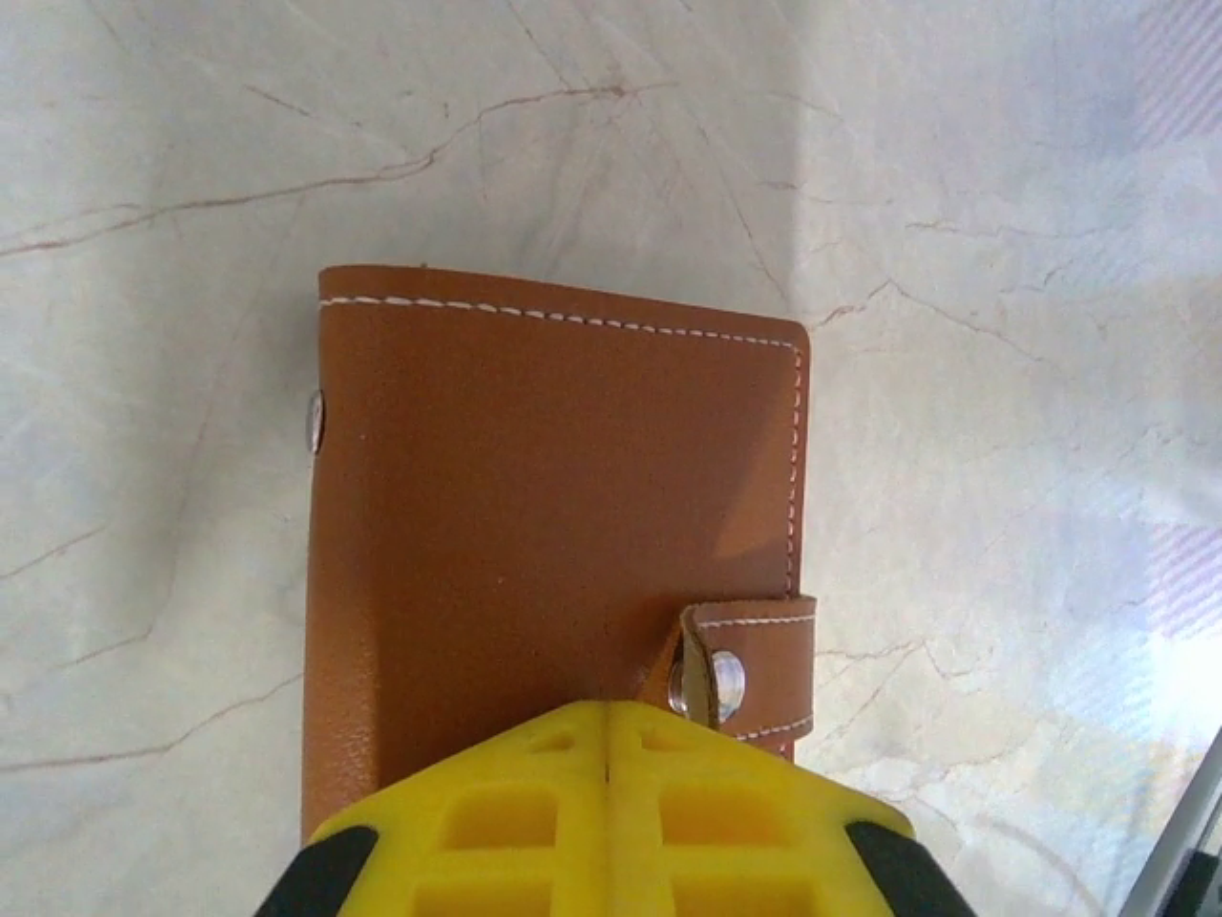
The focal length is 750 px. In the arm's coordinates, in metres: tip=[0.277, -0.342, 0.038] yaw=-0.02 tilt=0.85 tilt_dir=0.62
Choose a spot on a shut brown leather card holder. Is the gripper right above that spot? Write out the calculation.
Shut brown leather card holder: at (554, 554)
Going straight down, the gripper lands at: (521, 712)
Error right in the image ~ -0.006 m (as if seen from straight overhead; perspective puts the point's pixel right of the landing spot)
Error up in the image ~ 0.024 m
Image right, in the arm's axes = (cos(yaw), sin(yaw)) = (cos(-0.02), sin(-0.02)) = (1.000, -0.020)
Image up, in the arm's axes = (-sin(yaw), cos(yaw)) = (0.020, 1.000)
Move = error right * image right + error up * image up = -0.006 * (1.000, -0.020) + 0.024 * (0.020, 1.000) = (-0.006, 0.024) m
Target = tip + move = (0.277, -0.342) + (-0.006, 0.024) = (0.271, -0.318) m
Distance to move = sqrt((-0.006)**2 + 0.024**2) = 0.025 m
Lined up (within 0.02 m)? 0.025 >= 0.02, so no
